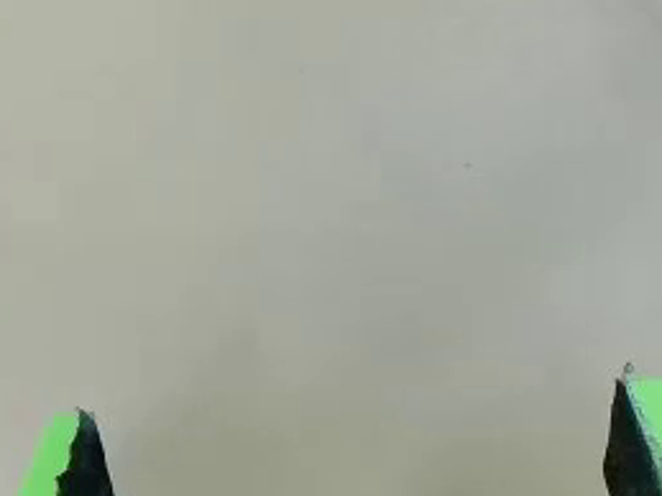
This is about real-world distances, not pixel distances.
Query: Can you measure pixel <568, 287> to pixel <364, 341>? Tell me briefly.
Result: distance from pixel <568, 287> to pixel <364, 341> is roughly 5.5cm
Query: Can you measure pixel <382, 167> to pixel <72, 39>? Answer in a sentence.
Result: In the real scene, pixel <382, 167> and pixel <72, 39> are separated by 9.8cm, point to point.
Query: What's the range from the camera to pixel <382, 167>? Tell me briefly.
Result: By my estimate, pixel <382, 167> is 24.4cm from the camera.
